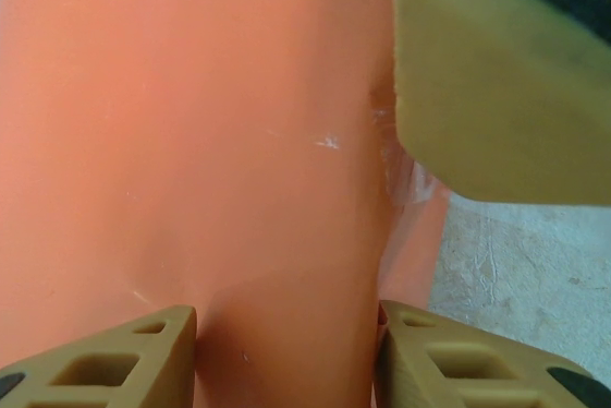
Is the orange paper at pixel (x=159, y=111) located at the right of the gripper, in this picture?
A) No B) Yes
A
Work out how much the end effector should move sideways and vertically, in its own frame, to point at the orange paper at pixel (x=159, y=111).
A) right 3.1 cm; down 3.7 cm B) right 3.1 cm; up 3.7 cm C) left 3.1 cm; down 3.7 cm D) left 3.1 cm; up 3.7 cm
D
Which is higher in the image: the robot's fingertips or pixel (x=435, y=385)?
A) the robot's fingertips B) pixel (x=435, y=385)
A
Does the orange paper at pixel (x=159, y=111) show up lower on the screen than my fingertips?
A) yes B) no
B
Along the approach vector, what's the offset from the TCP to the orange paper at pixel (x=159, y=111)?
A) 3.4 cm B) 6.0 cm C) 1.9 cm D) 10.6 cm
A
